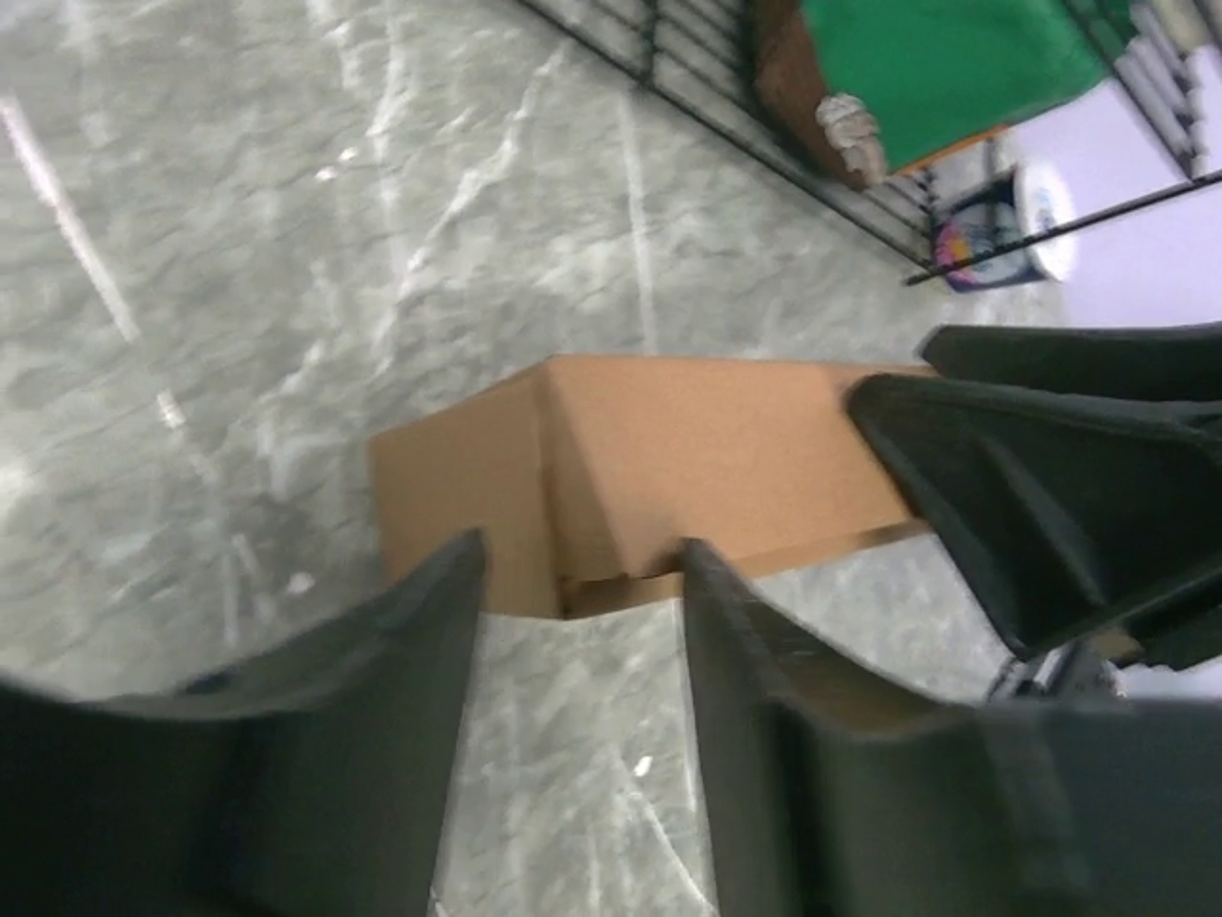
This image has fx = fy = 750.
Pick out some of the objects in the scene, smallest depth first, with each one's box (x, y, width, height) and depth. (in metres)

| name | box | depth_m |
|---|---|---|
| black wire basket | [517, 0, 705, 285] | 0.330 |
| blue and white cup | [932, 162, 145, 130] | 0.391 |

